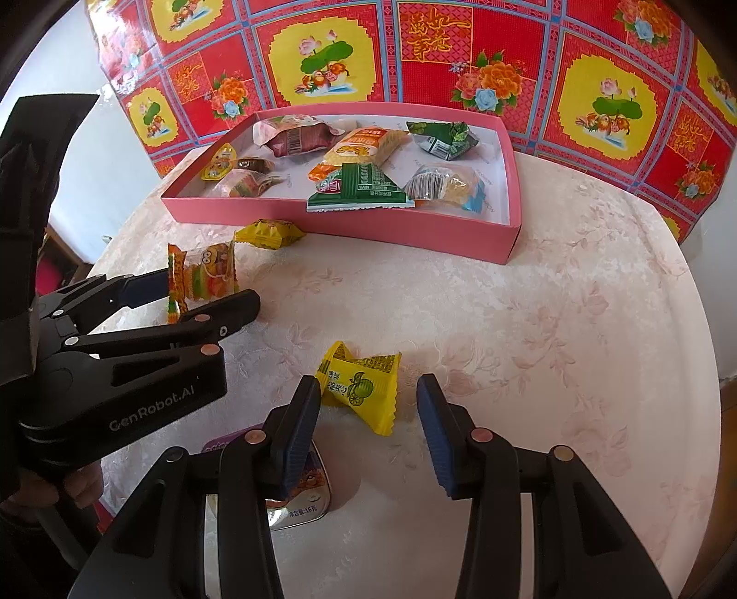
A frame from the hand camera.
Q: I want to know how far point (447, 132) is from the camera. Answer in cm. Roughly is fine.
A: The depth is 19 centimeters.
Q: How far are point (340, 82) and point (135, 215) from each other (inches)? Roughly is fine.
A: Just about 11 inches.
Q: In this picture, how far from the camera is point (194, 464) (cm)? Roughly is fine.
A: Maybe 6 centimeters.
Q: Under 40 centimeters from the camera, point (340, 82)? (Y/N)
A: Y.
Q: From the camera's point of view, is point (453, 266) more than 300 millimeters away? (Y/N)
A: N.
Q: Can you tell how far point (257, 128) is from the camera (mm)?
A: That's 215 millimeters.
